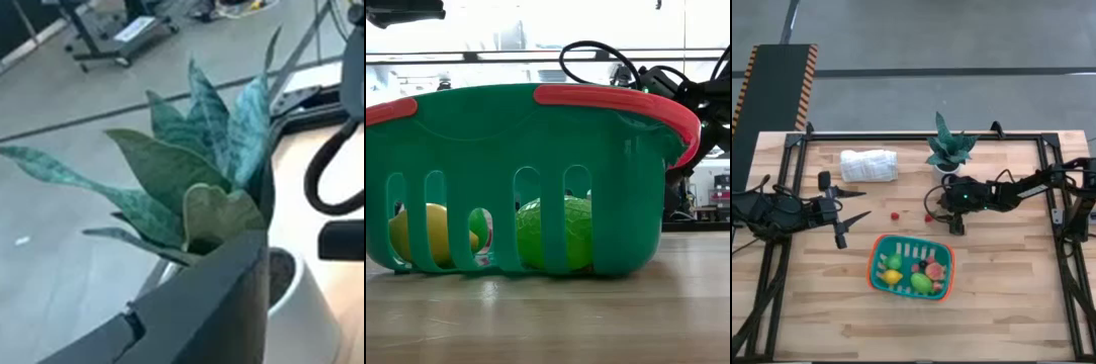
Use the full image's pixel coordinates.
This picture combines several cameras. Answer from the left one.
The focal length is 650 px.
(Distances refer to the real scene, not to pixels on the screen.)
The distance of the spot at (200, 113) from the spot at (234, 351) is about 0.425 m.
The distance of the spot at (166, 147) from the spot at (194, 274) is about 0.366 m.
The distance of the spot at (200, 111) from the spot at (129, 347) is about 0.441 m.
Along the camera's viewing axis, the spot at (296, 355) is 0.533 m out.
